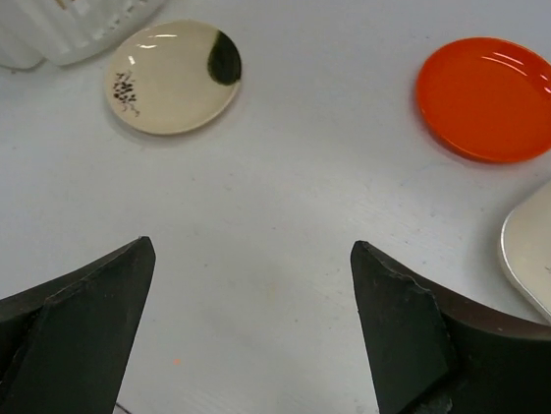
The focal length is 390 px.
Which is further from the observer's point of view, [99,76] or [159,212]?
[99,76]

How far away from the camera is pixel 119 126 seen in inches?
16.21

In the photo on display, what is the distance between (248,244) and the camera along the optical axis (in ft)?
1.181

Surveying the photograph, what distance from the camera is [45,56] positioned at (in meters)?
0.409

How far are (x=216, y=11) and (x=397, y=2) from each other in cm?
21.9

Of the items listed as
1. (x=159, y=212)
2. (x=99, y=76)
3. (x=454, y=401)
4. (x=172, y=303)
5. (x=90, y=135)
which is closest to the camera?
(x=454, y=401)

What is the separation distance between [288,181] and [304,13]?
223mm

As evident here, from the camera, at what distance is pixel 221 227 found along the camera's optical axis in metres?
0.367

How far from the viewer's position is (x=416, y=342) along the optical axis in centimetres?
8.9

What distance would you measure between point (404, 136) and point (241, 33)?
0.736 ft

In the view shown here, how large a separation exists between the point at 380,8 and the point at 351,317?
1.183 feet

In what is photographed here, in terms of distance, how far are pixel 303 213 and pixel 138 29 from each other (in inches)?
11.98

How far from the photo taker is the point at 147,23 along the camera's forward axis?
460 mm

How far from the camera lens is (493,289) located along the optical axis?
0.339m

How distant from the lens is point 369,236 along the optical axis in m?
0.359

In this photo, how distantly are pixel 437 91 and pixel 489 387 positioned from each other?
15.71 inches

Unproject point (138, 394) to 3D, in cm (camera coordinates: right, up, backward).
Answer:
(-11.4, -15.6, -31.5)

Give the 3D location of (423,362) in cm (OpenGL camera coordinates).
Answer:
(3.3, -3.5, -8.6)

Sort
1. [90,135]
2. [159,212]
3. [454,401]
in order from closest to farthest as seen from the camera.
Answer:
[454,401] < [159,212] < [90,135]

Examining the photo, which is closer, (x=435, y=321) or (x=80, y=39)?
(x=435, y=321)

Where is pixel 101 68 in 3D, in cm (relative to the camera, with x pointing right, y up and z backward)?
(-20.3, 16.1, -44.1)

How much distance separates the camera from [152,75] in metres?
0.431
